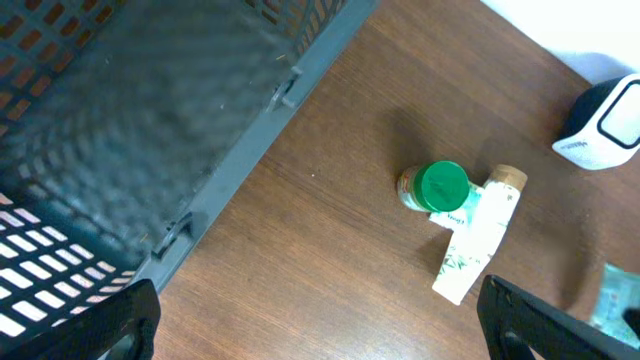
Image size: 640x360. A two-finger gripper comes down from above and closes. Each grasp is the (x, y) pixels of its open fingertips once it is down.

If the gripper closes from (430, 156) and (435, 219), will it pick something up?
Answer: Yes

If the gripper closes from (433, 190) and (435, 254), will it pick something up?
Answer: No

